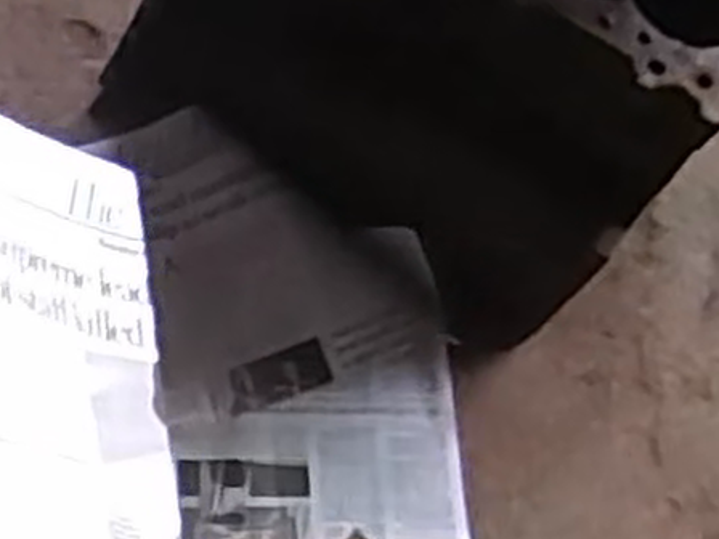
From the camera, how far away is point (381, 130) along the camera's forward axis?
1049 mm

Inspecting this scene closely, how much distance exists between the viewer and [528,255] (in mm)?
1066

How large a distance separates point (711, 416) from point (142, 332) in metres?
0.68

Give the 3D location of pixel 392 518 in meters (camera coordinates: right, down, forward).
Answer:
(0.024, 0.206, 1.066)

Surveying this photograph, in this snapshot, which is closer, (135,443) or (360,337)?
(135,443)

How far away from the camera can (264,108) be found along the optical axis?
1.08 meters

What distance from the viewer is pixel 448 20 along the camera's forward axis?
92.7 centimetres

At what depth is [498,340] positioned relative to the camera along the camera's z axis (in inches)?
43.48

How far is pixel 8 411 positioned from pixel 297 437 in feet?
1.79

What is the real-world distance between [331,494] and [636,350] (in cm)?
32.2

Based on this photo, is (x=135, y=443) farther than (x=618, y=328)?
No

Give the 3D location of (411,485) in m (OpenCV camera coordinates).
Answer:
(0.041, 0.181, 1.081)

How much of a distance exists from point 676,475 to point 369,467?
27.5 cm

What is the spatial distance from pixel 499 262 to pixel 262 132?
23.6cm

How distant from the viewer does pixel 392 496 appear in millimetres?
1073

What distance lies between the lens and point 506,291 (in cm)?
108.4

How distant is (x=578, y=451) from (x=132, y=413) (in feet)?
1.92

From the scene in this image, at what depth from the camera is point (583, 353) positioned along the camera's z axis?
1155mm

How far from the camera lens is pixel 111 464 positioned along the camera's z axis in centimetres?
60.9

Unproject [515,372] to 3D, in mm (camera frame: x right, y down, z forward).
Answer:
(134, 89, 1129)
